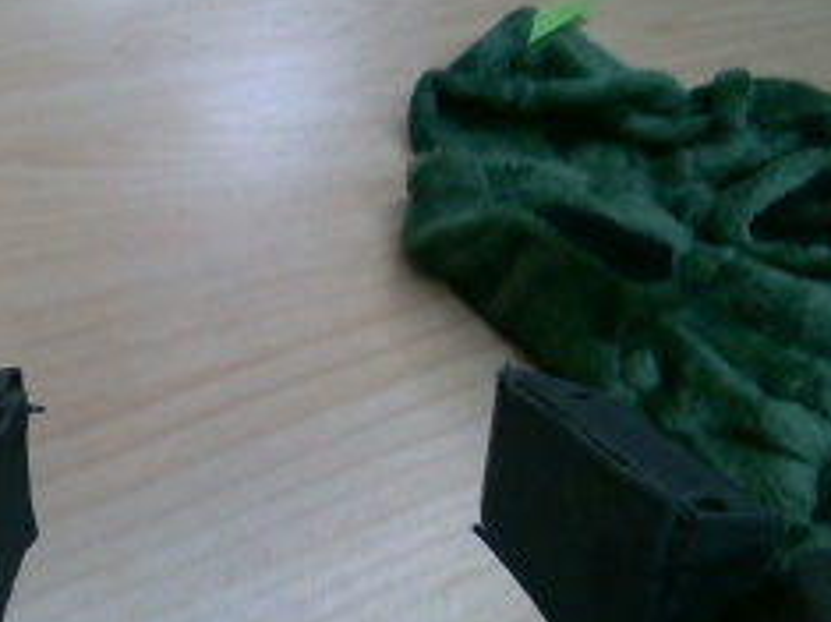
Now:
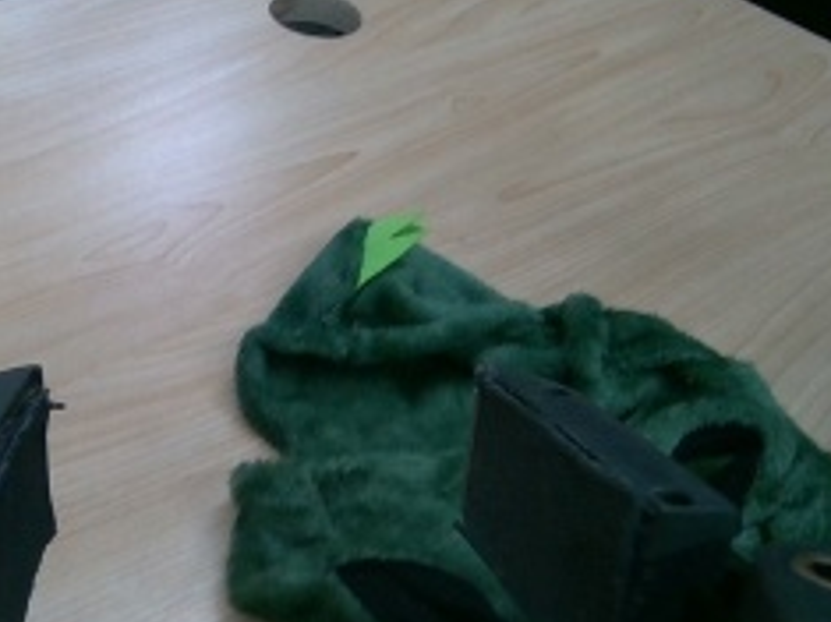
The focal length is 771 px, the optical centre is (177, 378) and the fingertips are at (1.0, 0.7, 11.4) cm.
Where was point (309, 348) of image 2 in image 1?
[478, 91]
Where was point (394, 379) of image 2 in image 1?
[546, 137]
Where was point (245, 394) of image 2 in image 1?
[416, 126]
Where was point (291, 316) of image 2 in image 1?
[464, 68]
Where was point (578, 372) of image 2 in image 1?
[723, 123]
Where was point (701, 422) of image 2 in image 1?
out of view
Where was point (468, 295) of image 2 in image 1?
[621, 77]
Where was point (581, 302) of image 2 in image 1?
[732, 74]
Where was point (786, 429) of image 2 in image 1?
out of view
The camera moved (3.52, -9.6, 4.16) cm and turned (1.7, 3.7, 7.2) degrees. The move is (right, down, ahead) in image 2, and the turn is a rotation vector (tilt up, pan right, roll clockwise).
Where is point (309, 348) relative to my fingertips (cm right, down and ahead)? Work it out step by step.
Same point in image 1: (478, 91)
Lens distortion: small
Without the rotation = (478, 91) rotated by (-1.7, -3.7, -7.2) degrees = (384, 91)
Parallax in y = 91 - 348 = -257 px
Pixels from centre = 91 - 378 = -287 px
Depth = (focal length · move down - pixels from centre · move ahead) / parallax = (771 · (-9.6) - (-287) · 4.16) / (-257) = (-7401.6 - (-1193.92)) / (-257) = -6207.68 / (-257) = 24.2 cm
Right of the camera = (x - centre x) · depth / focal length = (309 - 177) · 24.2 / 771 = 4.1 cm
Down from the camera = (y - centre y) · depth / focal length = (348 - 378) · 24.2 / 771 = -0.9 cm
Offset = (right, down, depth) - fingertips = (4.1, -0.9, 24.2) - (1.0, 0.7, 11.4) = (3.1, -1.6, 12.8) cm
If I closed now, would that point be between the fingertips? no
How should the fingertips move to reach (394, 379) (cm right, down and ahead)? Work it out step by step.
Same point in image 1: (546, 137)
Lens distortion: small
Without the rotation = (546, 137) rotated by (-1.7, -3.7, -7.2) degrees = (453, 128)
Parallax in y = 128 - 379 = -251 px
Pixels from centre = 128 - 378 = -250 px
Depth = (focal length · move down - pixels from centre · move ahead) / parallax = (771 · (-9.6) - (-250) · 4.16) / (-251) = (-7401.6 - (-1040)) / (-251) = -6361.6 / (-251) = 25.3 cm
Right of the camera = (x - centre x) · depth / focal length = (394 - 177) · 25.3 / 771 = 7.1 cm
Down from the camera = (y - centre y) · depth / focal length = (379 - 378) · 25.3 / 771 = 0.0 cm
Offset = (right, down, depth) - fingertips = (7.1, 0.0, 25.3) - (1.0, 0.7, 11.4) = (6.1, -0.7, 13.9) cm
If I closed now, would that point be between the fingertips? no
